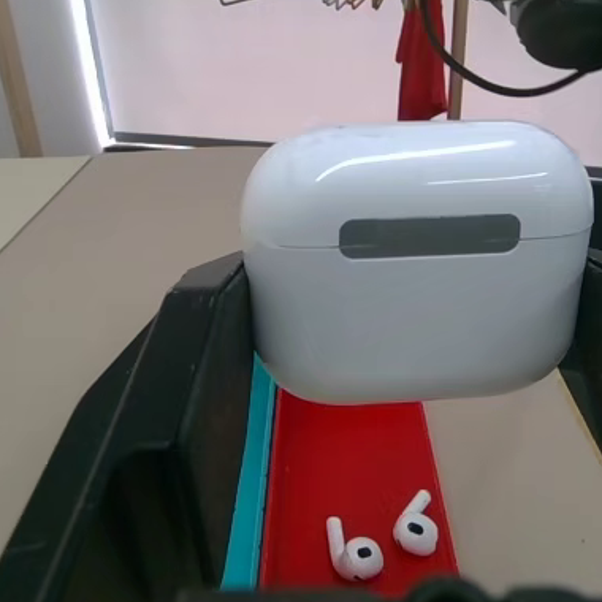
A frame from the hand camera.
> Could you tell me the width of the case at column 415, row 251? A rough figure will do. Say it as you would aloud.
five centimetres
